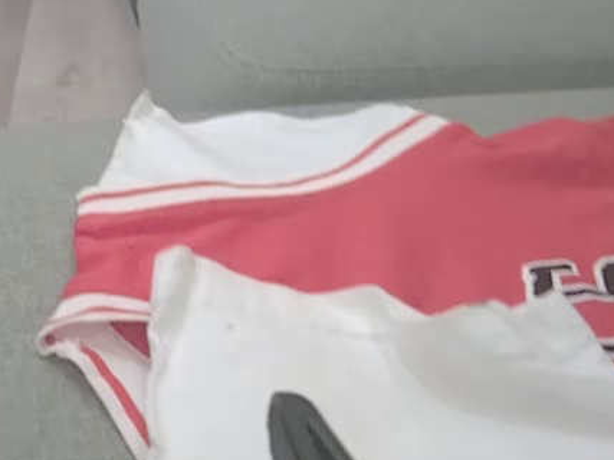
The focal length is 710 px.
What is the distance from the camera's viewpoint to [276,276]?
0.232 meters

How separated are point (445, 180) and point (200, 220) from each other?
97mm

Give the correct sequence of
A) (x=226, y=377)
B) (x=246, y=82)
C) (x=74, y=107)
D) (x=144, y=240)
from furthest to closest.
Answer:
(x=74, y=107) > (x=246, y=82) > (x=144, y=240) > (x=226, y=377)

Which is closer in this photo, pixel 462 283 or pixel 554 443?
pixel 554 443

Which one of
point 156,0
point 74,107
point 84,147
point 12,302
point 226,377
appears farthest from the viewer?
point 74,107

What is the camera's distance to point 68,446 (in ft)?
0.552

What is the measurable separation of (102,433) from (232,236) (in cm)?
9.6

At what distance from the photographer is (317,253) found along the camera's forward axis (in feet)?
0.809

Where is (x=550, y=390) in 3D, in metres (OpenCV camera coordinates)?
(0.058, 0.040, 0.185)

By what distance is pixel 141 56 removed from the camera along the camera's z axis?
1.603 meters

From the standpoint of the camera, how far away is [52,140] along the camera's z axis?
0.342m

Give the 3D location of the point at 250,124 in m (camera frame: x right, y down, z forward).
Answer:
(-0.028, -0.049, 0.349)

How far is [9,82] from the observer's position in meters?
1.436

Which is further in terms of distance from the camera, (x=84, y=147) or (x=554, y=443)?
(x=84, y=147)

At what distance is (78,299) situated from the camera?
0.208 metres

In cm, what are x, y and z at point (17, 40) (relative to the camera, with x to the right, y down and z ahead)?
(-68.2, -46.1, 166.5)

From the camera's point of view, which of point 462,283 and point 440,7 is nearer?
point 462,283

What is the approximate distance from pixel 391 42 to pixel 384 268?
39.9cm

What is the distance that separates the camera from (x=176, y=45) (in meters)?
0.757

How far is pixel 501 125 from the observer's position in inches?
15.05

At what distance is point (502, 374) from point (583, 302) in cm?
6.0

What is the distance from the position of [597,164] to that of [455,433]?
16.9 centimetres

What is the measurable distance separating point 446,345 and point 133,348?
0.084 m
